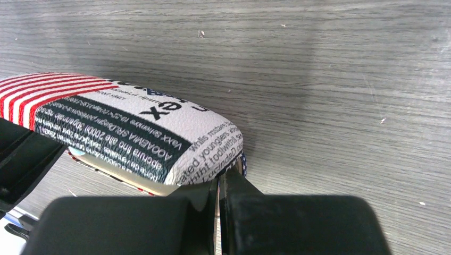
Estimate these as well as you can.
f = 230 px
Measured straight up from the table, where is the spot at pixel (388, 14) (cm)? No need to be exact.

Roughly 0 centimetres.

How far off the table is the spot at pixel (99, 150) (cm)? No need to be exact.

Roughly 7 centimetres.

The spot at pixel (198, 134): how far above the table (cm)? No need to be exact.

Roughly 5 centimetres.

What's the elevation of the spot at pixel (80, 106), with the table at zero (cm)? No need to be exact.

Roughly 6 centimetres.

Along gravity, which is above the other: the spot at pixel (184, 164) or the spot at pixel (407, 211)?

The spot at pixel (184, 164).

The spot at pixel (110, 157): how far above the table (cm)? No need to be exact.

Roughly 7 centimetres.

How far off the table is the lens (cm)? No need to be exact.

Roughly 12 centimetres.

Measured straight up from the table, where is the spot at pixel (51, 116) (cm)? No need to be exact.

Roughly 7 centimetres.

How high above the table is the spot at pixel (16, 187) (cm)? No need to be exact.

Roughly 7 centimetres.

